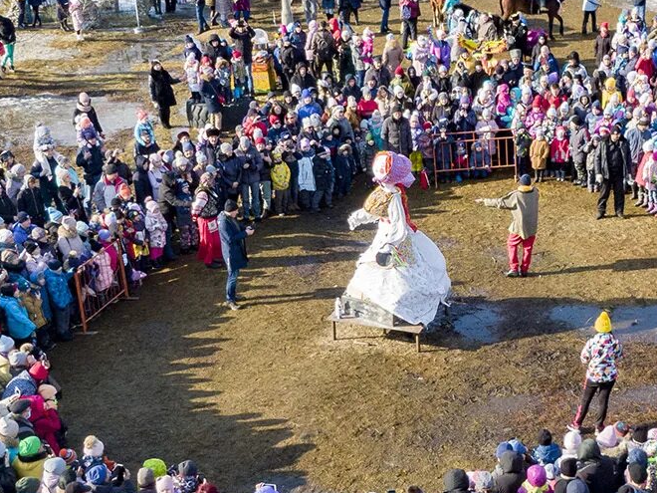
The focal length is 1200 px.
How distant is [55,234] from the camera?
53.3 feet

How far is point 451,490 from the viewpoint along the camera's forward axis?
9792 millimetres

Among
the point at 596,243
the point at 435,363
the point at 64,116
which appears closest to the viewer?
the point at 435,363

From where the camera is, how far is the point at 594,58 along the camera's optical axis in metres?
26.8

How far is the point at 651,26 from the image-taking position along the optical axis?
2782 centimetres

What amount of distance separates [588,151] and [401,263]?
5405 millimetres

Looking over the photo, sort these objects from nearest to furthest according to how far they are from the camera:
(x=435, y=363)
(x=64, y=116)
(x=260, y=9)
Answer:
(x=435, y=363) → (x=64, y=116) → (x=260, y=9)

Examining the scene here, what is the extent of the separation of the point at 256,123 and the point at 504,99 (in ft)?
14.1

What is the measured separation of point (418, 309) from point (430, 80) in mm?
7507

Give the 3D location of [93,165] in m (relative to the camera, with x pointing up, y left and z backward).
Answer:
(1.19, 3.48, -18.69)

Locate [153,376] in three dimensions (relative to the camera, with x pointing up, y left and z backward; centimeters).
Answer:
(-159, 208, -1484)

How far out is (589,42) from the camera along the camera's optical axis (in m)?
28.5

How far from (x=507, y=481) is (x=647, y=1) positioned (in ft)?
76.8

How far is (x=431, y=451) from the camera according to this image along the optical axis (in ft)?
41.8

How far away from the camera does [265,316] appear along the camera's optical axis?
52.8 feet

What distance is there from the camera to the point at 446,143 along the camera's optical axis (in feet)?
66.0

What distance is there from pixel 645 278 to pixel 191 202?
660cm

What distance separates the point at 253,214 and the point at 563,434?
7360 millimetres

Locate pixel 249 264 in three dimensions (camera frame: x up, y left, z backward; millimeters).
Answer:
(-268, 1109, -17651)

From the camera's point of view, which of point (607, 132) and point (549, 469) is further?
point (607, 132)

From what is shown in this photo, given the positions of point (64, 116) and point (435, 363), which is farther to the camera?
point (64, 116)

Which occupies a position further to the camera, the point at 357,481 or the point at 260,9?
the point at 260,9

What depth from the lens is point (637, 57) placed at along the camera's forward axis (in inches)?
821
